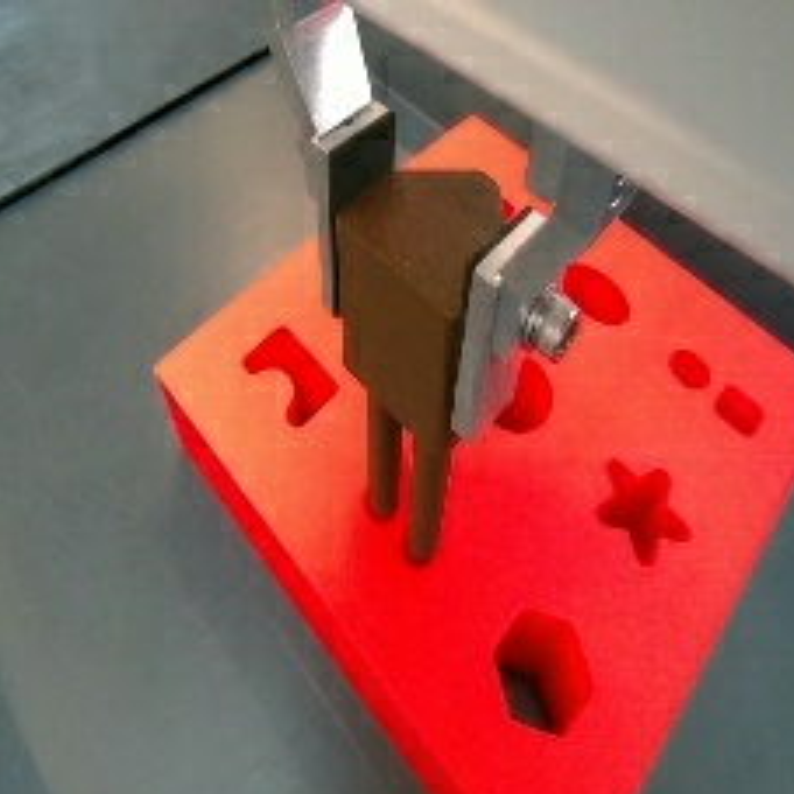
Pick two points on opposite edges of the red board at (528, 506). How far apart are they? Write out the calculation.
True size ≈ 24.0 cm
Edges: (329, 649), (767, 336)
Size in the image = √((767 − 329)² + (649 − 336)²) = 538 px
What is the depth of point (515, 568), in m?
0.213
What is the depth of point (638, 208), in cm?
34.1
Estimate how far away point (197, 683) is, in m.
0.240
